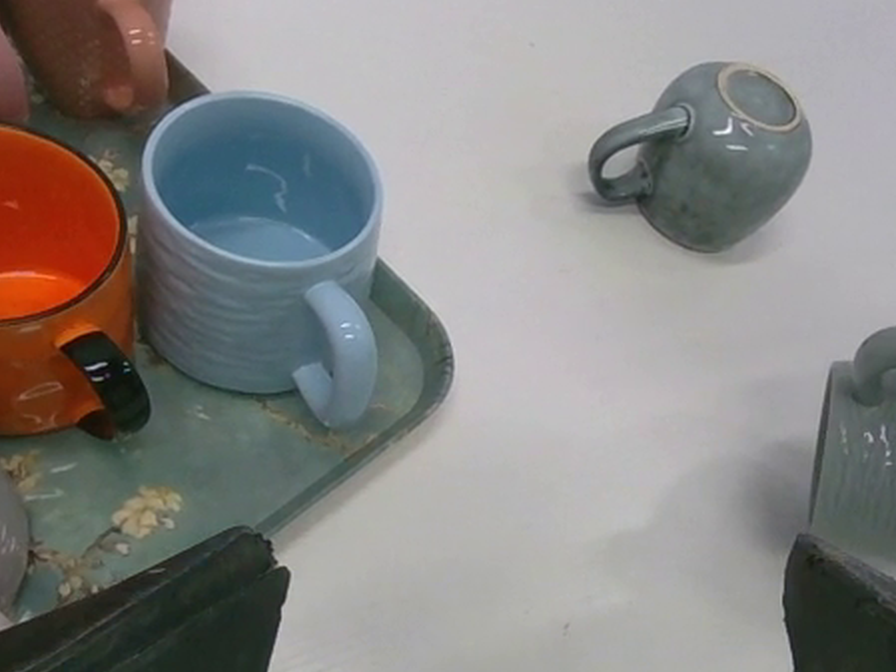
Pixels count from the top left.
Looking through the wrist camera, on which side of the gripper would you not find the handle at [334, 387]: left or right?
right
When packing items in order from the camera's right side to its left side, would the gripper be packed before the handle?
yes
